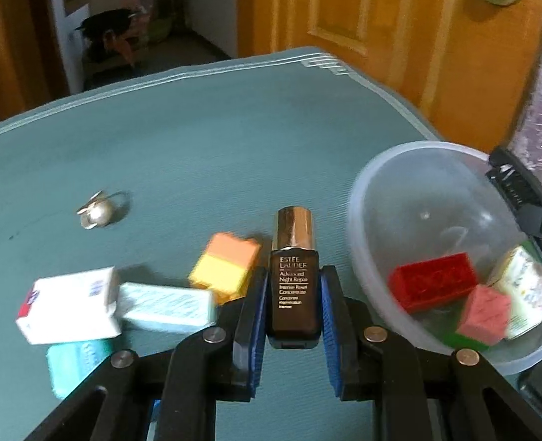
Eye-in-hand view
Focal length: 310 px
Query: distance camera the dark serum bottle located at (293,294)
No need to be exact.
Result: roughly 4 inches
Query: Compare the pearl trinket located at (96,211) with the red brick located at (435,287): which one is closer to the camera?
Result: the red brick
Query: What's the depth of the pink block located at (483,311) in this frame? No need to be exact.
Result: roughly 6 inches
Query: Tell me the distance from the viewpoint to the desk located at (196,144). No need to be exact.
Result: roughly 13 inches
Query: Taking depth into account, what's the distance between the pink block located at (483,311) and the dark serum bottle located at (293,294)? No need to be exact.
Result: roughly 6 inches
Query: In terms of distance to the camera, which is greater: the spot at (521,174) or the spot at (170,228)?
Result: the spot at (170,228)
Query: At what distance from the camera does the spot at (62,184) appear? No need to be exact.
Result: roughly 11 inches
Query: How far are the pearl trinket located at (96,211) and the desk located at (196,144) from each other? No need to be exact.
Result: roughly 5 inches
